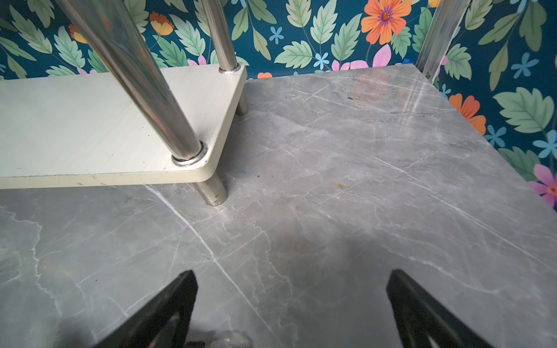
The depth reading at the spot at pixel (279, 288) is 16.2 centimeters.
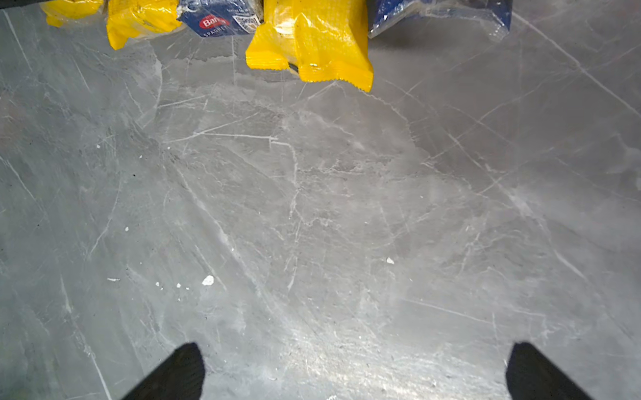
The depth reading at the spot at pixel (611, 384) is 19.7 centimeters.
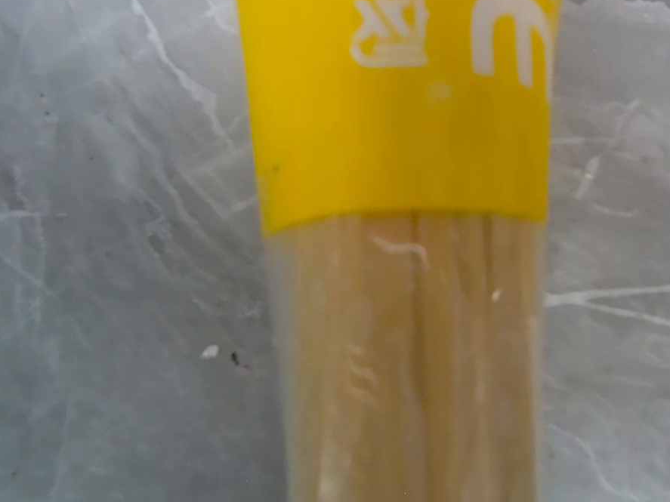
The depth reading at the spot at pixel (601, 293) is 11.0 centimeters.
